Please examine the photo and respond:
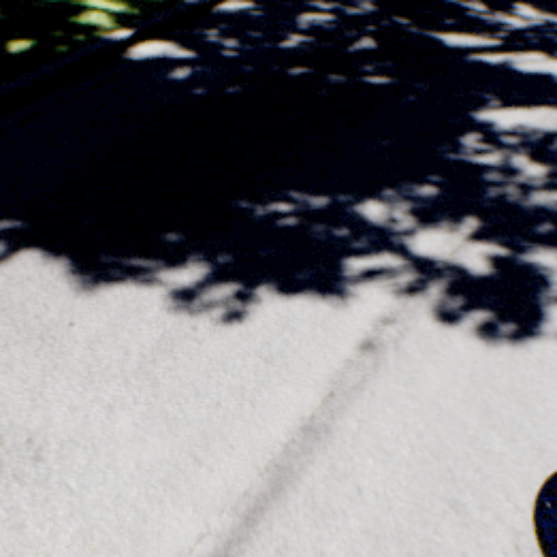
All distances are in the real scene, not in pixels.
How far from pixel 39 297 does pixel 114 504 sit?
1.84 m

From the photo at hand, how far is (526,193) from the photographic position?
6.73 metres

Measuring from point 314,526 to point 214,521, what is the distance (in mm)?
584

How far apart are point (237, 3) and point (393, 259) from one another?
16.5 feet

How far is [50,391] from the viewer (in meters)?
4.29

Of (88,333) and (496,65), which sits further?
(496,65)

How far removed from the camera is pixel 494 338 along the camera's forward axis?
520 cm

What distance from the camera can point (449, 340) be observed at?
16.8ft

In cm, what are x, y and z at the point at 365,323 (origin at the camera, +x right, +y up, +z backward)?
(64, -36, -514)

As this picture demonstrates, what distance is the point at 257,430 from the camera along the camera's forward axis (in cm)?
428

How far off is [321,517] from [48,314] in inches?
94.9

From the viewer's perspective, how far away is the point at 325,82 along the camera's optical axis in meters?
7.92

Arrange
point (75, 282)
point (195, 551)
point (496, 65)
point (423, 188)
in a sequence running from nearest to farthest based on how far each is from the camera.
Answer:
point (195, 551)
point (75, 282)
point (423, 188)
point (496, 65)

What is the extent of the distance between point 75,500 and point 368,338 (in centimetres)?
238

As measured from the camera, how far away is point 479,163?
7029 mm

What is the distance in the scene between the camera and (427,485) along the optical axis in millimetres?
4139

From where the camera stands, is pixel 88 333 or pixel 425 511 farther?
pixel 88 333

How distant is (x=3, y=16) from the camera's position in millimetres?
7978

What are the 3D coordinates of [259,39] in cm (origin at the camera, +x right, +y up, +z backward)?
(-26, 273, -855)

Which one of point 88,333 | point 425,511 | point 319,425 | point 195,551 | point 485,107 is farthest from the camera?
point 485,107

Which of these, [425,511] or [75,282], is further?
[75,282]

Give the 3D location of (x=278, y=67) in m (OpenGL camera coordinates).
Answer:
(-0.03, 2.28, -8.07)

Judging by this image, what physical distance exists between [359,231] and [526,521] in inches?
110
